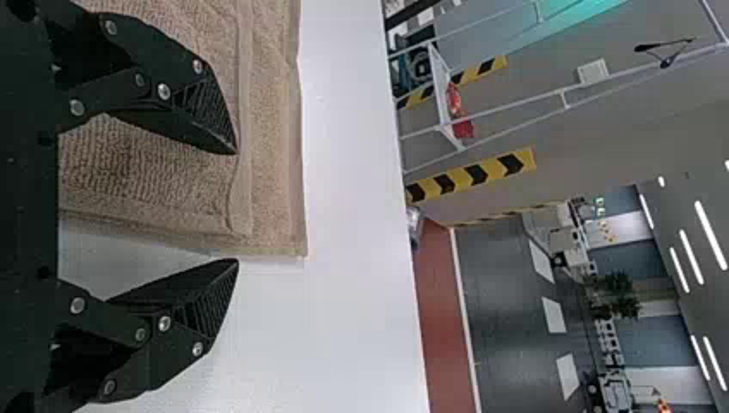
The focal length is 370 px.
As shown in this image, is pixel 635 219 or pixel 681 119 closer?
pixel 681 119

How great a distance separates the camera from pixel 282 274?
0.23 metres

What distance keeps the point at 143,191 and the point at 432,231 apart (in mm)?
2613

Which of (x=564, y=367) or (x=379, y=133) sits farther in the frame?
(x=564, y=367)

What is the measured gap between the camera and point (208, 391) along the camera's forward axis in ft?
0.58

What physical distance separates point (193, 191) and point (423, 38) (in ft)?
8.96

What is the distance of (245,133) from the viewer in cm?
23.2

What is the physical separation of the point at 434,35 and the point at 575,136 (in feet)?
4.09

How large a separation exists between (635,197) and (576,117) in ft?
30.72

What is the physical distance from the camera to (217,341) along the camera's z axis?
18.6 cm

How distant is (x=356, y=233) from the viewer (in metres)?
0.32

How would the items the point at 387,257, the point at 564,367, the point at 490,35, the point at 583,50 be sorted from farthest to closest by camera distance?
the point at 564,367, the point at 490,35, the point at 583,50, the point at 387,257

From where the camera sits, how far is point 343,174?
322 mm

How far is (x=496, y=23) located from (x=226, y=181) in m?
2.45

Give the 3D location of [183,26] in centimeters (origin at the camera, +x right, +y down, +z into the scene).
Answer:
(-10.7, -10.2, 21.1)

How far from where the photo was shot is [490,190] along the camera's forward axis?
2.24 metres

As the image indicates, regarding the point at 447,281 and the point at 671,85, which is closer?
the point at 671,85

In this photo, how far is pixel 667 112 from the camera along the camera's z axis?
1.63 meters

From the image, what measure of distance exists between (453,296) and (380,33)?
2.49 metres

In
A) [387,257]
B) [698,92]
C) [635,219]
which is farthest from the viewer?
[635,219]

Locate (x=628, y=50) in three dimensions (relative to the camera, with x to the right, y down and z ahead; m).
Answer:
(1.260, -0.751, 1.803)

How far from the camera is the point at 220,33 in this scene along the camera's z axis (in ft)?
0.78

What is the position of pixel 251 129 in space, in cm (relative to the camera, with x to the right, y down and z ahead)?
(-7.6, -4.8, 23.9)
